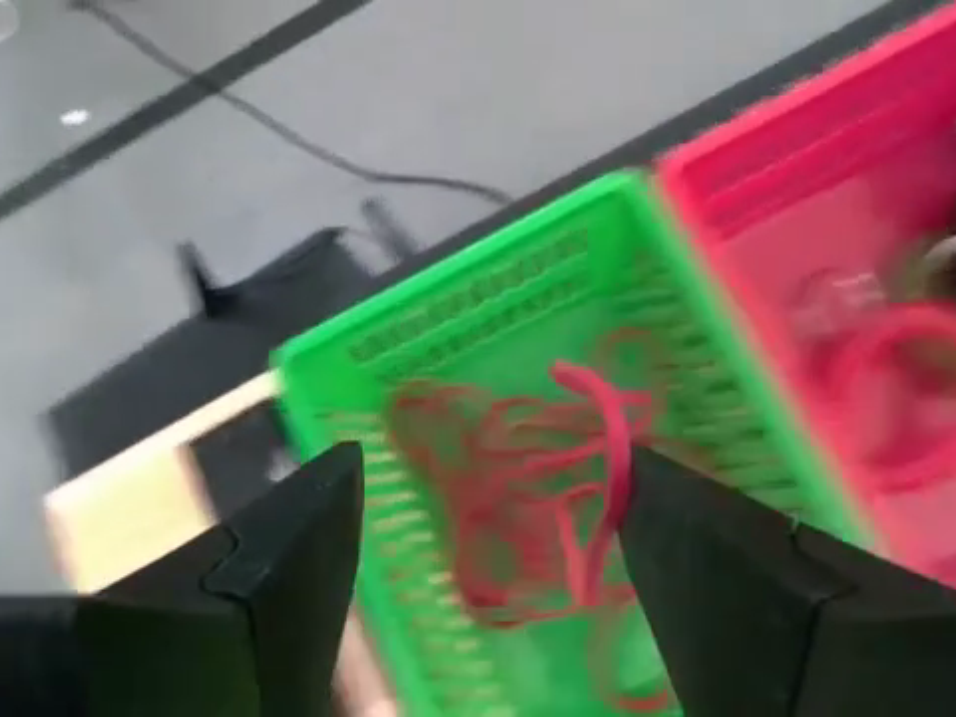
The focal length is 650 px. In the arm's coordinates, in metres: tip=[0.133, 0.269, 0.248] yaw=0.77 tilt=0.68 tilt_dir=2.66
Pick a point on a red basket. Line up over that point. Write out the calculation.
Red basket: at (829, 178)
Where the gripper would land: (547, 516)
Error right in the picture ≈ 0.094 m
Error up in the picture ≈ 0.103 m
Picture right, in the arm's axes = (cos(yaw), sin(yaw)) = (cos(0.77), sin(0.77)) = (0.718, 0.696)
Picture up, in the arm's axes = (-sin(yaw), cos(yaw)) = (-0.696, 0.718)
Move = error right × picture right + error up × picture up = 0.094 × (0.718, 0.696) + 0.103 × (-0.696, 0.718) = (-0.004, 0.139) m
Target = tip + move = (0.133, 0.269) + (-0.004, 0.139) = (0.129, 0.408) m
Distance to move = √((-0.004)² + 0.139²) = 0.139 m
Already lined up (within 0.02 m)? 0.139 ≥ 0.02, so no
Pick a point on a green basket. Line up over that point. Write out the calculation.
Green basket: at (590, 269)
Where the gripper would land: (547, 516)
Error right in the picture ≈ 0.018 m
Error up in the picture ≈ 0.075 m
Picture right, in the arm's axes = (cos(yaw), sin(yaw)) = (cos(0.77), sin(0.77)) = (0.718, 0.696)
Picture up, in the arm's axes = (-sin(yaw), cos(yaw)) = (-0.696, 0.718)
Move = error right × picture right + error up × picture up = 0.018 × (0.718, 0.696) + 0.075 × (-0.696, 0.718) = (-0.039, 0.066) m
Target = tip + move = (0.133, 0.269) + (-0.039, 0.066) = (0.094, 0.335) m
Distance to move = √((-0.039)² + 0.066²) = 0.077 m
Already lined up (within 0.02 m)? 0.077 ≥ 0.02, so no
